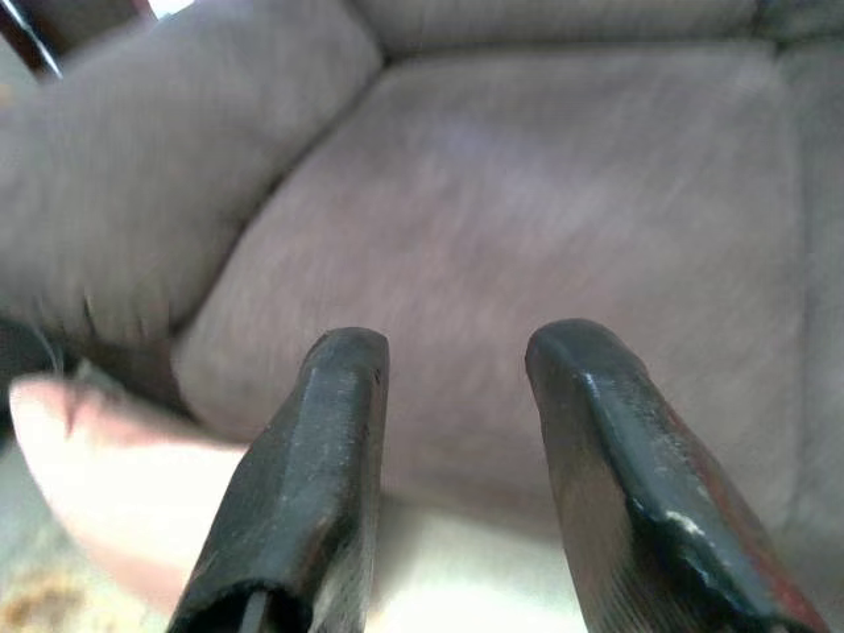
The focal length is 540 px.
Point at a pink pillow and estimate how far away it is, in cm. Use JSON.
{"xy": [119, 462], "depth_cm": 56.0}
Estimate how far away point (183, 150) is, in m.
0.49
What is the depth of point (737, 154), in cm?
44.3
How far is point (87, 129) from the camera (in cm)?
47.2
